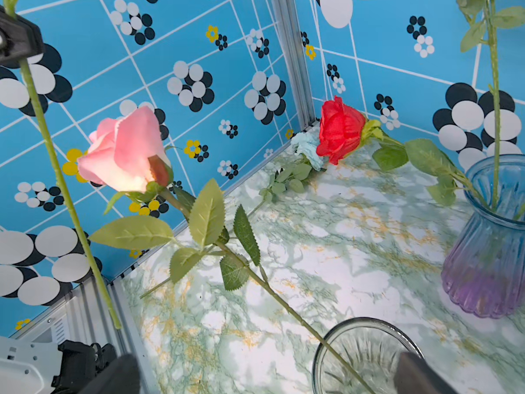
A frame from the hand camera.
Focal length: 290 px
Q1. The green leaf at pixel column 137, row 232 is the destination. Which way should the vase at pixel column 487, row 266 be pushed: left or right?
A1. left

Q2. The green leaf stays put while the vase is moved to it. Is that move closer to the camera or farther from the camera?
A2. closer

